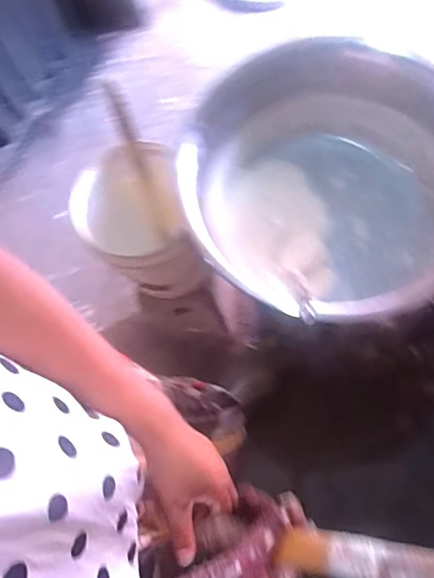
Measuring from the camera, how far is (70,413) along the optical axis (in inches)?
13.17

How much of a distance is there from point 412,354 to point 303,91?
2.550 feet

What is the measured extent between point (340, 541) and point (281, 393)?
103.9 centimetres

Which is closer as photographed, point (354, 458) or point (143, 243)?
point (143, 243)

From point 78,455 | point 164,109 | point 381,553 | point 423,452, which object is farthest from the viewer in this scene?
point 164,109

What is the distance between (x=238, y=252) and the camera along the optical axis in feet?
3.36

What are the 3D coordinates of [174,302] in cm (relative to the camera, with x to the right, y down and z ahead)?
(-9.6, 3.8, 116.5)

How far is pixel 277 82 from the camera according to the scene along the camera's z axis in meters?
0.94

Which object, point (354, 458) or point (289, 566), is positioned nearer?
point (289, 566)

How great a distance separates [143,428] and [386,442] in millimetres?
1115

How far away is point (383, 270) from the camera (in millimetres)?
910

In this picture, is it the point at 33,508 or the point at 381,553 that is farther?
the point at 381,553

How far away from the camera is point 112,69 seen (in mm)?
1938

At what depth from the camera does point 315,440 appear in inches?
54.92

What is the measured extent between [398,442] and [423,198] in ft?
2.46

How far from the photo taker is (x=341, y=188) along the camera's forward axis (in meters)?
1.02

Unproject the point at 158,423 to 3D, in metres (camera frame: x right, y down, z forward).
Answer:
(-0.052, 0.125, 0.433)

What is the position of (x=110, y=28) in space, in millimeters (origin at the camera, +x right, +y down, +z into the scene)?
(-388, -974, 1975)

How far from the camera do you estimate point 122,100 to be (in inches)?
72.96

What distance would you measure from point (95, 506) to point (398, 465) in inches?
48.14

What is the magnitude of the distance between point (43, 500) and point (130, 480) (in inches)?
3.59

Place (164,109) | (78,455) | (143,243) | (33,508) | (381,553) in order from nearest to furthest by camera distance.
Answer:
(33,508), (78,455), (381,553), (143,243), (164,109)

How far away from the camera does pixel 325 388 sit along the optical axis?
4.610ft
